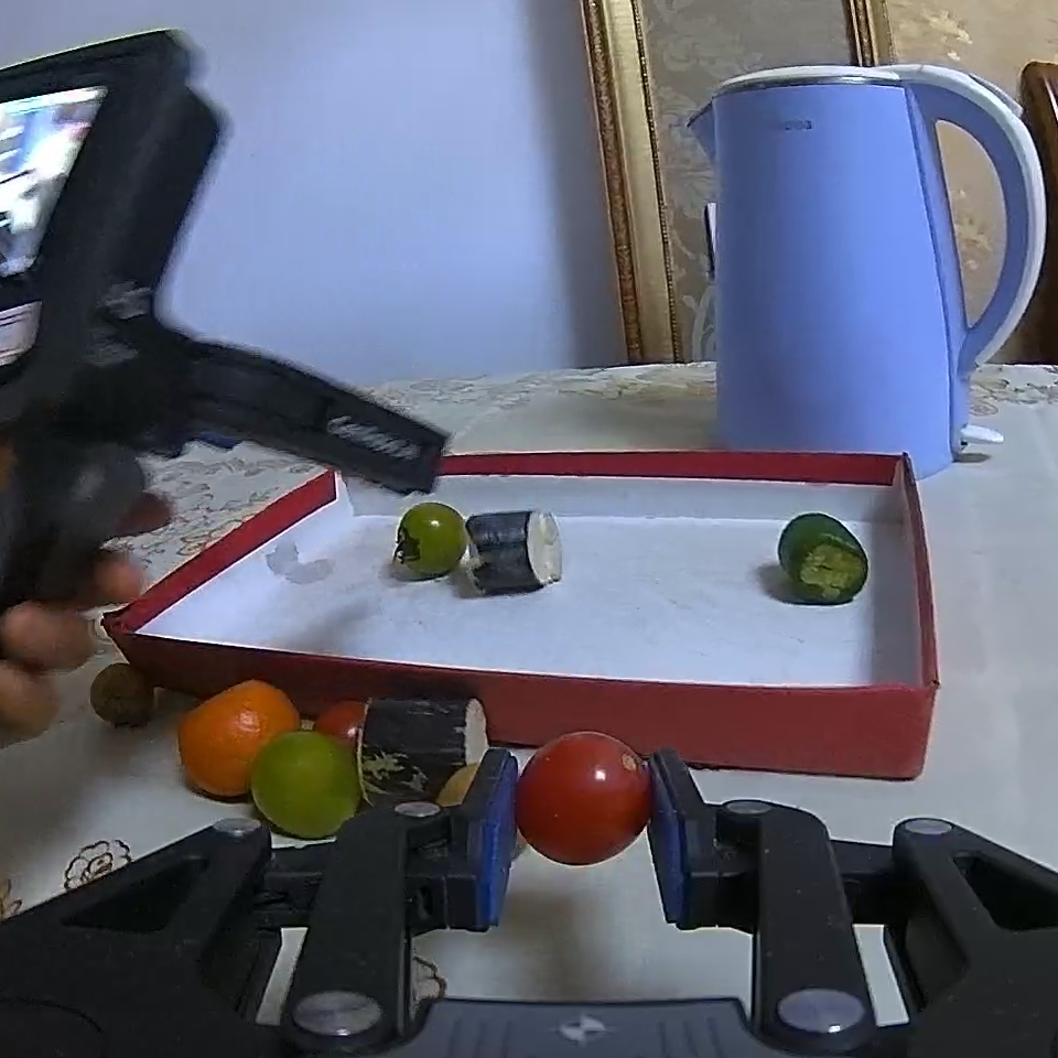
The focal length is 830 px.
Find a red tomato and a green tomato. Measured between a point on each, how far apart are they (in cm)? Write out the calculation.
Red tomato: at (585, 786), depth ≈ 12.9 cm
Green tomato: at (303, 776), depth ≈ 22.6 cm
Difference in the image plane ≈ 8.5 cm
Depth difference = 22.6 - 12.9 = 9.7 cm
Distance = √(difference in the image plane² + depth difference²) = √(8.5² + 9.7²) = 12.9 cm
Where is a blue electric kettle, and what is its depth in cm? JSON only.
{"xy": [849, 344], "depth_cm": 40.9}
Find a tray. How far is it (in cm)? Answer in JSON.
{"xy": [665, 637], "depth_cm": 31.4}
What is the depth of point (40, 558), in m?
0.167
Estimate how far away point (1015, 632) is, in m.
0.284
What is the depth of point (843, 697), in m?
0.217
